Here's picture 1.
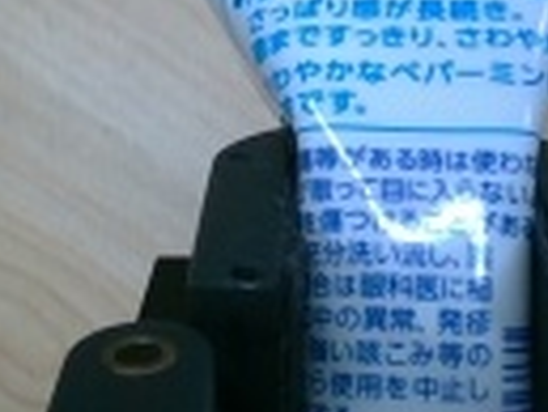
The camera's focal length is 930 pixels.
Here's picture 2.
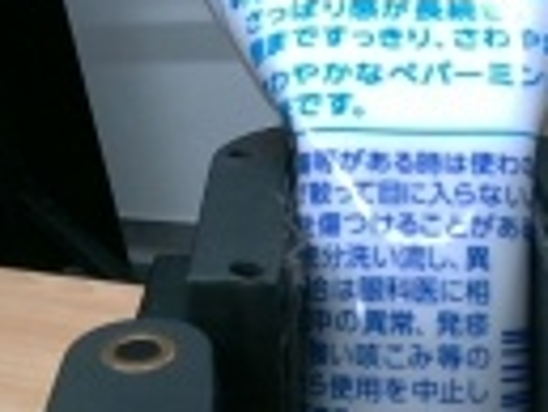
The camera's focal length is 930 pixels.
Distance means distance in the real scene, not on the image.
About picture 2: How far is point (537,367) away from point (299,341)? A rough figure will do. ~1 inch
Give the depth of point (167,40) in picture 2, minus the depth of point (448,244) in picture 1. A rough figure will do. 57 inches
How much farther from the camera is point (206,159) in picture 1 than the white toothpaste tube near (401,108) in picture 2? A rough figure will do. 4 inches
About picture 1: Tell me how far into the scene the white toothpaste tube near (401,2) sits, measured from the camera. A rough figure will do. ~4 inches
